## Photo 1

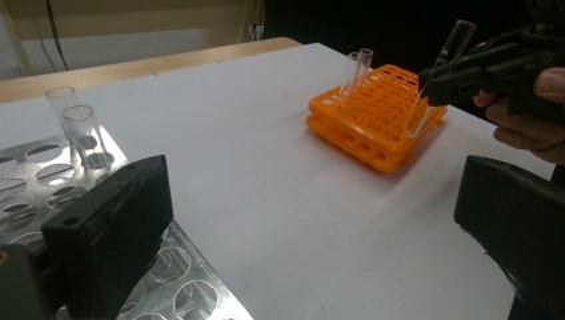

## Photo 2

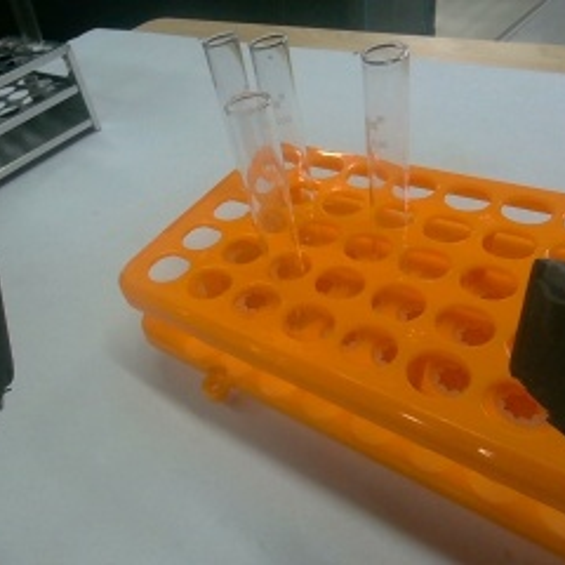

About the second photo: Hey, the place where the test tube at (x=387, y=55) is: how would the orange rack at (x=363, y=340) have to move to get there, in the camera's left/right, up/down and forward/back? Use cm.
Right by 0.6 cm, up by 9.4 cm, back by 0.5 cm.
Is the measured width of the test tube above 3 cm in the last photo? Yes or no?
No.
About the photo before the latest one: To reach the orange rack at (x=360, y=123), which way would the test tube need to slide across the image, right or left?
Right.
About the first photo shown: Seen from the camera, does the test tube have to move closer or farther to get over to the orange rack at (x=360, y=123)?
Farther.
